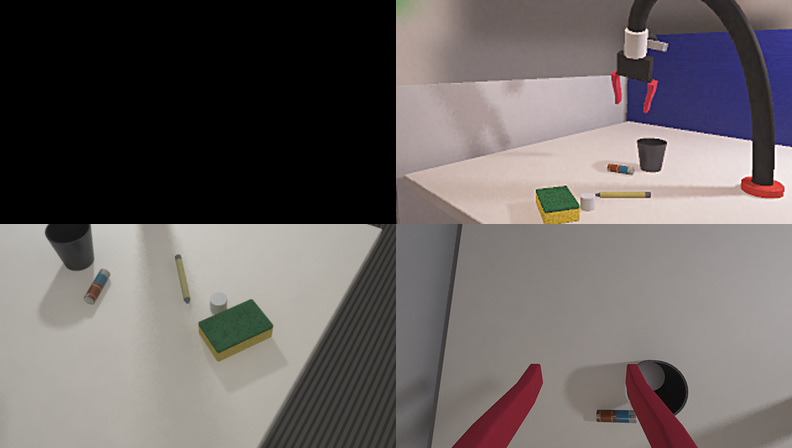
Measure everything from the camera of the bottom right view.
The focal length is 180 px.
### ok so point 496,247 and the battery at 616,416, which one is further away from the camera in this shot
point 496,247

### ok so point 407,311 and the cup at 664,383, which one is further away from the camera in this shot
point 407,311

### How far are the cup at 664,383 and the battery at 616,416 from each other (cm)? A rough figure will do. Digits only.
10

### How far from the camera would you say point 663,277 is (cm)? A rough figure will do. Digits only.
30

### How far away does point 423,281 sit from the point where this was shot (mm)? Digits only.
364

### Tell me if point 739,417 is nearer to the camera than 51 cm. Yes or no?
Yes

